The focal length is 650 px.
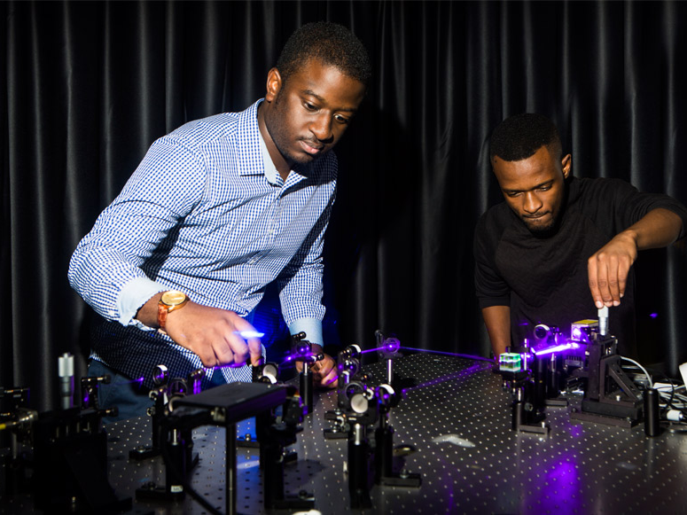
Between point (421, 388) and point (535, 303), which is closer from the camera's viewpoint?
point (421, 388)

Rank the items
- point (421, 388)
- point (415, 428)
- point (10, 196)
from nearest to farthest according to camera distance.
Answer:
point (415, 428) < point (421, 388) < point (10, 196)

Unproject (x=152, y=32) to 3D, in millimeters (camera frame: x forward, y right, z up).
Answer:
(2566, -760, 893)

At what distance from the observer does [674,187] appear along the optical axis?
3.05 metres

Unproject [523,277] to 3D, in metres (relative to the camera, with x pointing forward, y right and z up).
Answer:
(2.58, 0.72, -0.08)

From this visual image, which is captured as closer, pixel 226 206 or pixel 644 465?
pixel 644 465

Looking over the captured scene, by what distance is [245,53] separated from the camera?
2.78 metres

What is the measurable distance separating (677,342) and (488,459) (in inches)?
84.9

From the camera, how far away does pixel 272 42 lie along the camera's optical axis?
2.81 metres

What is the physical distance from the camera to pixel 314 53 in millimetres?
1967

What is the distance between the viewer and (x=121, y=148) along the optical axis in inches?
99.7

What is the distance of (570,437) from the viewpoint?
149 cm

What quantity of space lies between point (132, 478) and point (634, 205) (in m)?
1.99

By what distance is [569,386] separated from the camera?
1.97 m

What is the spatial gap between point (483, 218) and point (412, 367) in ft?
2.73

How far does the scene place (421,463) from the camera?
1.32 m

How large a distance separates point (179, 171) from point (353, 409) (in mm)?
969

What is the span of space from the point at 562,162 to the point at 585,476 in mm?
1550

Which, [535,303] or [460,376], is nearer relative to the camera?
[460,376]

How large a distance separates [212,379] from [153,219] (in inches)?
21.8

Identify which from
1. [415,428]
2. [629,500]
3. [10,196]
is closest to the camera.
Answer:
[629,500]

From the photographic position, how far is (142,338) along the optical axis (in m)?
2.04

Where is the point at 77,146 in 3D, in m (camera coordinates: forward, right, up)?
(2.47, -1.02, 0.42)
